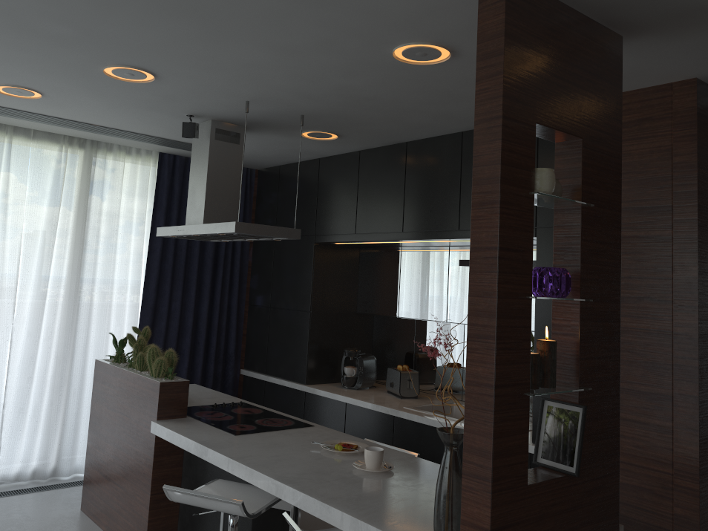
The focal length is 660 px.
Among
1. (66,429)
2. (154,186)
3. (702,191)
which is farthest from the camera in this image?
(154,186)

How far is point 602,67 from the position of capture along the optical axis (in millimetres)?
2346

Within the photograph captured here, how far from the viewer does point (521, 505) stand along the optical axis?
2025 mm

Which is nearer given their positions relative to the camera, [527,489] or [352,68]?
[527,489]

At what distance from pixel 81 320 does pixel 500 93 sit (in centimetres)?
414

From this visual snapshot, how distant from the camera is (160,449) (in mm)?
3667

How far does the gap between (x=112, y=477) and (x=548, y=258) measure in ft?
9.39

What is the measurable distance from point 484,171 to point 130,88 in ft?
7.67

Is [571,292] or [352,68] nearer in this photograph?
[571,292]

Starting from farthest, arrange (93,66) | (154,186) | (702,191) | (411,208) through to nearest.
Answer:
(154,186) > (411,208) > (93,66) > (702,191)

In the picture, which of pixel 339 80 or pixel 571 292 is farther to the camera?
pixel 339 80

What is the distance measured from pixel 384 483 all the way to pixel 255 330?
10.5 feet

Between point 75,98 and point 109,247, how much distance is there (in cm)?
164

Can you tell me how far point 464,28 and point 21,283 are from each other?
12.5 ft

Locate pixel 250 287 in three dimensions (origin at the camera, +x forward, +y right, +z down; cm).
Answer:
(589, -93, 20)

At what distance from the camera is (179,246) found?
554cm

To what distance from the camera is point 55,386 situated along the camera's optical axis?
16.3ft

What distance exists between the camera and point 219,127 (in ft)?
13.7

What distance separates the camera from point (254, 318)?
5.81 meters

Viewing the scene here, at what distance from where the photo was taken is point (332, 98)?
3.51 m

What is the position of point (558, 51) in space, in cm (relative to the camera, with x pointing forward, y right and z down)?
(216, 69, -72)

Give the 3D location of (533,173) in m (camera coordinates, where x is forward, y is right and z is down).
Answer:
(2.07, 0.57, -0.29)

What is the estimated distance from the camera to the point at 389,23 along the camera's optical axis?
8.02 feet
